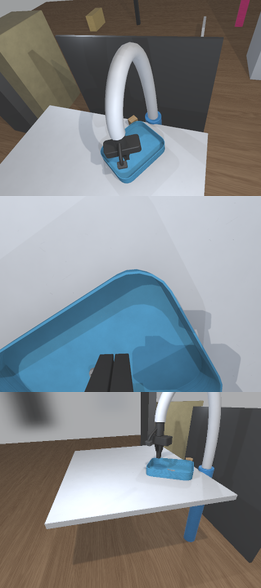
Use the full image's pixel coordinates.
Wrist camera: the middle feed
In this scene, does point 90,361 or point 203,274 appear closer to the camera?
point 203,274

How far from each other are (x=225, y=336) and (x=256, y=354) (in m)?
0.065

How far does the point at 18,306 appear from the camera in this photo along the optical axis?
0.613 ft

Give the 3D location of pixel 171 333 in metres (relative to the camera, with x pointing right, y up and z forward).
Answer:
(0.061, -0.059, 0.196)

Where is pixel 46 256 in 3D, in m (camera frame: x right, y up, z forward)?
(-0.108, 0.049, 0.173)

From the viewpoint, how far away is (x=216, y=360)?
0.212 metres

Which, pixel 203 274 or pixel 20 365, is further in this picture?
pixel 20 365

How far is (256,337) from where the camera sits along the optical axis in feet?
0.667

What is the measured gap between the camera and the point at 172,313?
0.189 meters

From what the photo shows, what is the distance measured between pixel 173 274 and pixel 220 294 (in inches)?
2.91

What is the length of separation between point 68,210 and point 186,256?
0.514 ft

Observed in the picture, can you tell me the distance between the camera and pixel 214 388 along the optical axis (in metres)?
0.177

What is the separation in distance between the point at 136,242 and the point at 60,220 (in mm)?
96

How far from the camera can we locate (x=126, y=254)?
17.4cm

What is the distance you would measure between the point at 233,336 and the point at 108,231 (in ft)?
0.777

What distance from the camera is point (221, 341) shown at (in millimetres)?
204

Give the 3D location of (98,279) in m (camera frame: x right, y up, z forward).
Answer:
(-0.043, 0.019, 0.180)

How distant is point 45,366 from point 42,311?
0.089m

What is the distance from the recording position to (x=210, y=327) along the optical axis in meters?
0.198

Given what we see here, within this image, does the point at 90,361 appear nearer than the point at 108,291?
No

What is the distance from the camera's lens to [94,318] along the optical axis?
18.9cm
